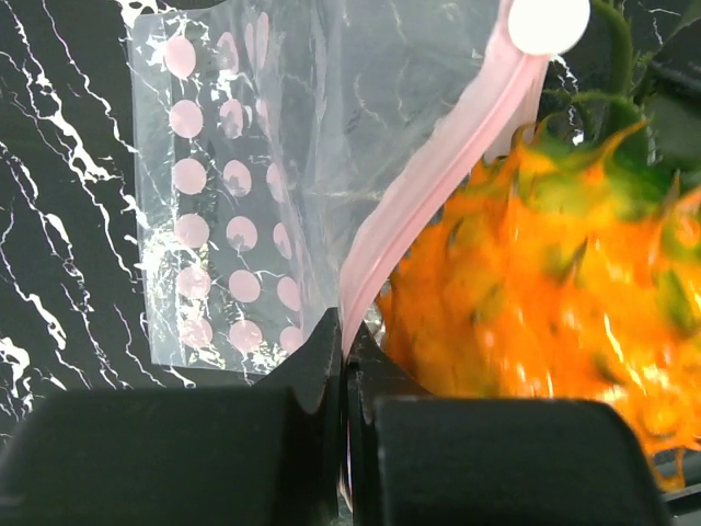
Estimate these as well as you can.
> the point at 652,274 or the point at 600,86 nearer to camera
The point at 652,274.
> does the point at 329,226 sit further than 13 cm away from the lens
Yes.
> How far into the scene is the point at 123,42, counting from the camera?
Roughly 30.2 cm.
> how far away is the point at 199,282 from the camera in this shot
Roughly 33.1 cm.
> the depth at the point at 139,136?
Roughly 31.5 cm.
> In the actual world, the point at 329,226 is how far from the point at 123,42?
Roughly 19.8 cm.
> How far from the camera would you say the point at 328,52 is?
Roughly 28.3 cm.
> need distance the point at 652,274 to the point at 199,282
Roughly 29.7 cm.
